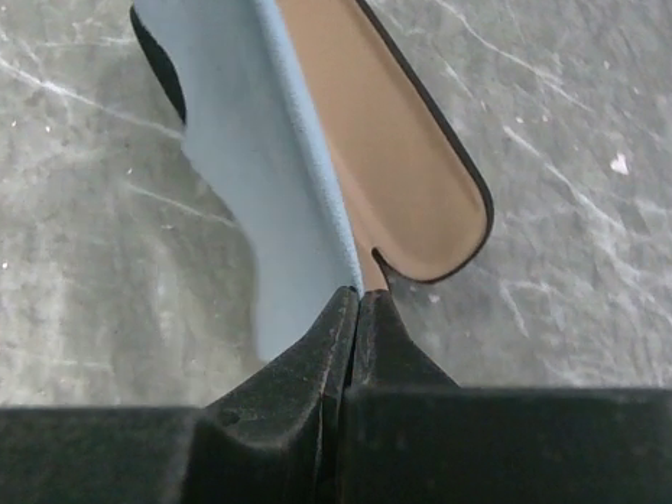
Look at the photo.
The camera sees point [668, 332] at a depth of 30 cm.
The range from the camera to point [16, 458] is 3 cm.
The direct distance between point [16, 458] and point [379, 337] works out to 8 cm.
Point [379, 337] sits 11 cm from the camera.
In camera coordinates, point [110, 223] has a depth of 27 cm.
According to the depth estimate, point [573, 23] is 35 cm from the camera.
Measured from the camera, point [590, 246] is 31 cm away.
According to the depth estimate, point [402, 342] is 11 cm from the camera.
